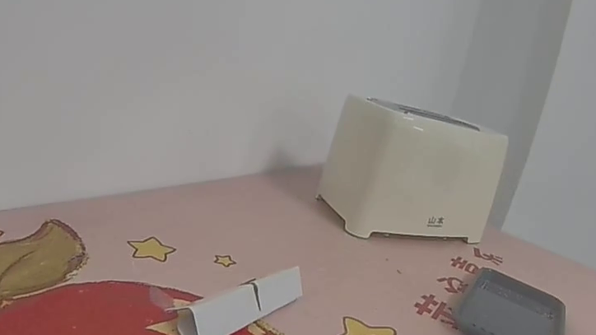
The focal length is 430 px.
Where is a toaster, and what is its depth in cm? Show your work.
Position in the image: (402, 173)
Edges: (396, 234), (426, 110)
Span in the image = √((426 − 396)² + (234 − 110)²) = 128 px
True span ≈ 15.6 cm
Distance = focal length × true span ÷ span in the image = 430 × 15.6 ÷ 128 = 52.4 cm
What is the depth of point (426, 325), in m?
0.350
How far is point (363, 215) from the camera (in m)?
0.502
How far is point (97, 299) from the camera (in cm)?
27.8
